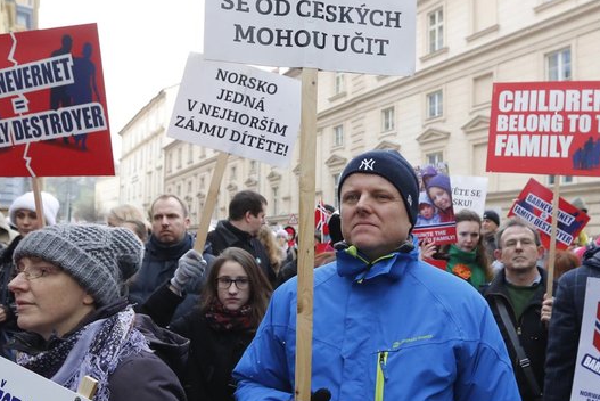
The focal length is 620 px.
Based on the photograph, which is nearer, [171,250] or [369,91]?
[171,250]

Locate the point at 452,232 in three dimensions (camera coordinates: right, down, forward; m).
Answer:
(1.30, 0.28, 5.13)

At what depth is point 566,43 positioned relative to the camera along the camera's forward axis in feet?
73.4

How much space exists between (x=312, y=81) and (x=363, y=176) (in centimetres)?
46

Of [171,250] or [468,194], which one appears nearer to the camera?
[171,250]

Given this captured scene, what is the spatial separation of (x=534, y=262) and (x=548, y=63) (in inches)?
861

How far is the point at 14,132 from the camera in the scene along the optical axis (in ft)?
12.7

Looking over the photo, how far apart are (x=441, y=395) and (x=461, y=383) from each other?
8 cm

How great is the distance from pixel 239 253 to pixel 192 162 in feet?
167

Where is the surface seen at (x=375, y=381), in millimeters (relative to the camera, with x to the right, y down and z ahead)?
(222, 530, 1776)

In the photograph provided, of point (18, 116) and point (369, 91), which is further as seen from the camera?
point (369, 91)

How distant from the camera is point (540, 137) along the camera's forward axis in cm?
451

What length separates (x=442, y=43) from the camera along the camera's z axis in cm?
2864

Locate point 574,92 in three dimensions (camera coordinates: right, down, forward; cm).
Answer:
(203, -80, 446)

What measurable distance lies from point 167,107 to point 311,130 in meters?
66.0

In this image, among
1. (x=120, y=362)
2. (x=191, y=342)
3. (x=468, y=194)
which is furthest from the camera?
(x=468, y=194)

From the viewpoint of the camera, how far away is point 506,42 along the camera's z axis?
24.6 m

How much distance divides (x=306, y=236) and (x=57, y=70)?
2.44 meters

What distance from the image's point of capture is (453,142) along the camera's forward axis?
2621 centimetres

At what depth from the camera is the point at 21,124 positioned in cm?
386

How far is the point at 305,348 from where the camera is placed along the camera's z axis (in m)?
1.85

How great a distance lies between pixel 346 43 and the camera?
2394 mm

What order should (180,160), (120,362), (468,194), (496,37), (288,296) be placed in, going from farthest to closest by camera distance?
(180,160)
(496,37)
(468,194)
(288,296)
(120,362)
